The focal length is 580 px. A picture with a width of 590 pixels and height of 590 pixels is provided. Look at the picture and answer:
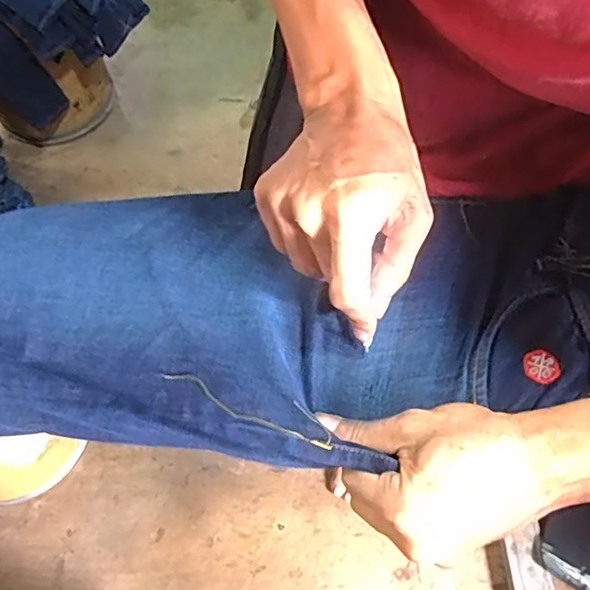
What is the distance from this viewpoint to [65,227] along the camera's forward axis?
44.5 cm

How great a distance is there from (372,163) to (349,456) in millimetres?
166

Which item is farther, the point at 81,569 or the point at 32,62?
the point at 32,62

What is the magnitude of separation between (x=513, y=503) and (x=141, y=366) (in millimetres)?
240

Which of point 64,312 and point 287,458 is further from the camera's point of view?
point 64,312

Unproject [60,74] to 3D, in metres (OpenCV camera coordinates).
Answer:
(-0.679, -0.634, 1.708)

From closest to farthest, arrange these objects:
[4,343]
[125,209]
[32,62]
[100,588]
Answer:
[4,343] → [125,209] → [100,588] → [32,62]

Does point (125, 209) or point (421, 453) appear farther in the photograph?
point (125, 209)

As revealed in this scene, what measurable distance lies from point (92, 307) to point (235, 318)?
10.4cm

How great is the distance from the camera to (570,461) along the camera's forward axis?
11.90 inches

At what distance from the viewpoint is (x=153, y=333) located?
0.388 meters

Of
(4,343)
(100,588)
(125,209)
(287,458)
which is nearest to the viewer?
(287,458)

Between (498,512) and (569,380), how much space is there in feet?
0.294

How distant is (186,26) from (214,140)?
2.106ft

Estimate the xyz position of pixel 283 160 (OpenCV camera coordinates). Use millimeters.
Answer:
(-7, -80, 351)

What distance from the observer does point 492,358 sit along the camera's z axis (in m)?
0.362

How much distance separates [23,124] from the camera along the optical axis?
1772mm

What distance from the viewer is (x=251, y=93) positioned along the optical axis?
1.981 m

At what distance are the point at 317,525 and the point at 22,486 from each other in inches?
25.01

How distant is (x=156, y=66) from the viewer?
6.854 feet

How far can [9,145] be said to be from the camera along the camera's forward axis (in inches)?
72.09

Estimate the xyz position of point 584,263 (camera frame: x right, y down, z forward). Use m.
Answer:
(0.187, -0.020, 0.381)

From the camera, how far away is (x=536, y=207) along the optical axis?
0.411 meters
